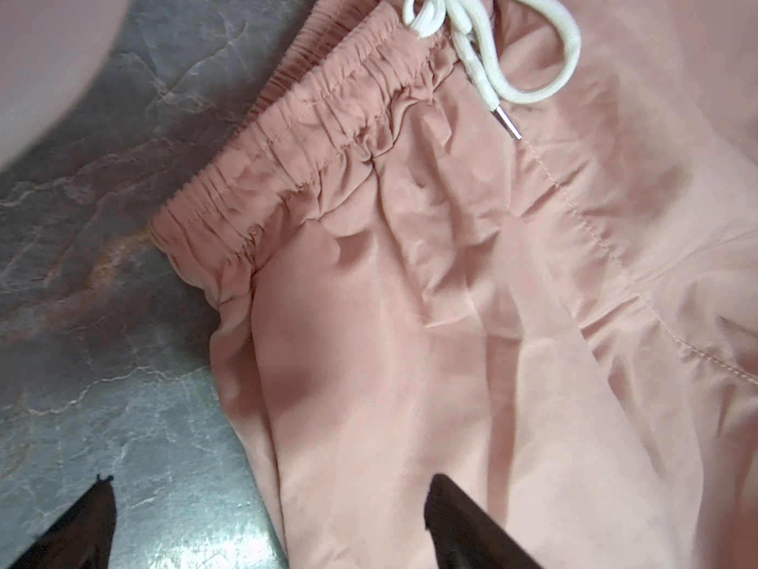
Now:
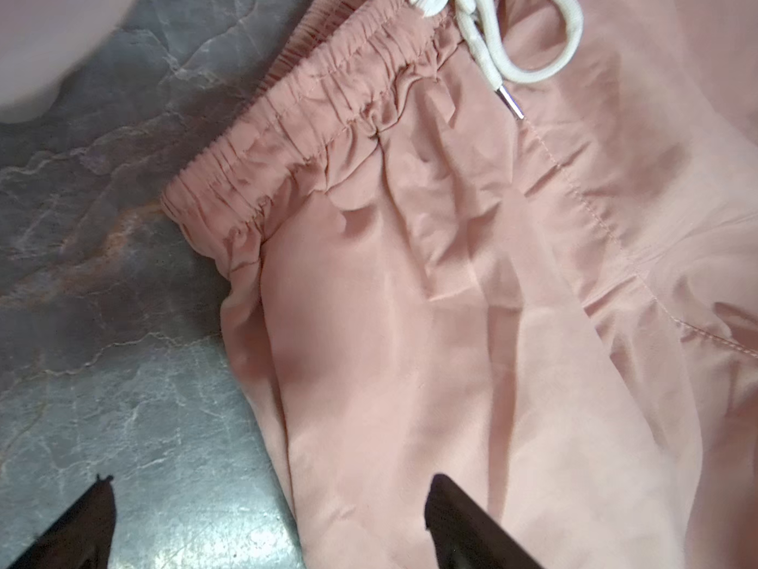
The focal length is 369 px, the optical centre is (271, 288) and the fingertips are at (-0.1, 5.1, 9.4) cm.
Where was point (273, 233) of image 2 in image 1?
[264, 264]
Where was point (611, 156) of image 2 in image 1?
[610, 176]
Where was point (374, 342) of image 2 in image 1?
[369, 374]
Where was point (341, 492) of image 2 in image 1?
[335, 532]
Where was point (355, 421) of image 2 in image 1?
[350, 455]
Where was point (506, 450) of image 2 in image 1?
[505, 482]
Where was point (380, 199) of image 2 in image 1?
[375, 224]
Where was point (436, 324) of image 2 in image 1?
[434, 351]
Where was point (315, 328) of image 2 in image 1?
[310, 362]
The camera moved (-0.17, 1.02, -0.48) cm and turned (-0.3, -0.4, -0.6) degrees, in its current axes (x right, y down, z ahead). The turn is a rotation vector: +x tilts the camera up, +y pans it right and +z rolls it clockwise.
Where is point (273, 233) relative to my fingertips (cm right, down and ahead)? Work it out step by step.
In image 1: (264, 264)
Lens distortion: small, but non-square pixels can throw off triangulation
Estimated depth ≈ 14.2 cm
Right of the camera = (x - centre x) · depth / focal length = (273 - 271) · 14.2 / 369 = 0.1 cm
Down from the camera = (y - centre y) · depth / focal length = (233 - 288) · 14.2 / 369 = -2.1 cm
Offset = (right, down, depth) - fingertips = (0.1, -2.1, 14.2) - (-0.1, 5.1, 9.4) = (0.2, -7.2, 4.8) cm
Is that point where the fingertips would close? no
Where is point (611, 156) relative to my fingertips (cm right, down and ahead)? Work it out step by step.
In image 1: (610, 176)
Lens distortion: small, but non-square pixels can throw off triangulation
Estimated depth ≈ 18.1 cm
Right of the camera ≈ 16.8 cm
Down from the camera ≈ -6.1 cm
Offset = (right, down, depth) - fingertips = (16.8, -6.1, 18.1) - (-0.1, 5.1, 9.4) = (16.9, -11.2, 8.7) cm
Is that point where the fingertips would close? no
